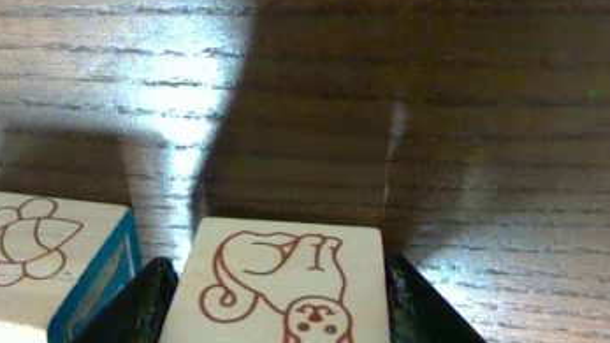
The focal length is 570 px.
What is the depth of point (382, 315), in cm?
7.7
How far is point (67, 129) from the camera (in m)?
0.099
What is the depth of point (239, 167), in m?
0.096
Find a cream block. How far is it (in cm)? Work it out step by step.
Location: (275, 342)
Endpoints: (167, 315), (387, 315)
Size in the image = 387 - 167 = 220 px
Actual size ≈ 3.0 cm
Distance = focal length · actual size / size in the image = 570 · 3.0 / 220 = 7.8 cm
